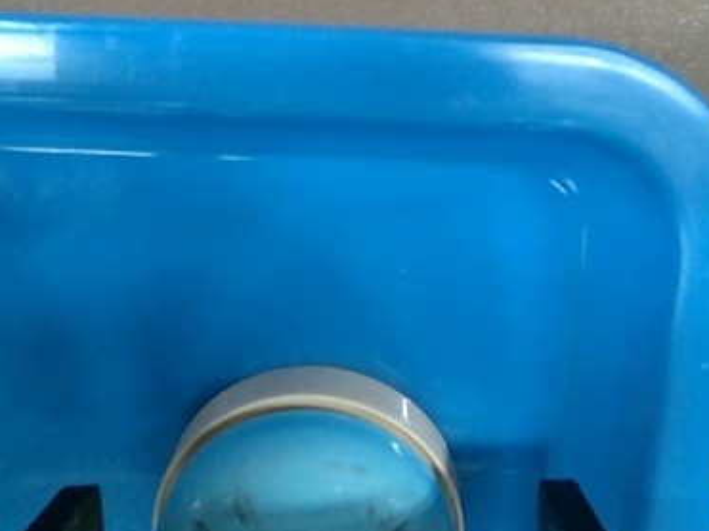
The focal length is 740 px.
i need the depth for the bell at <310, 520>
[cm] 13.0 centimeters.
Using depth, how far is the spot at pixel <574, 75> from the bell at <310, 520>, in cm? 8.6 centimeters.
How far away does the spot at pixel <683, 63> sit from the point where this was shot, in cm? 14.3 centimeters.
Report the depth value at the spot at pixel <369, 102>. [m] 0.116 meters.
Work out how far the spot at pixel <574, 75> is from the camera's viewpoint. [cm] 11.2 centimeters.
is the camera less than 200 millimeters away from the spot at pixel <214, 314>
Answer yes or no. Yes.
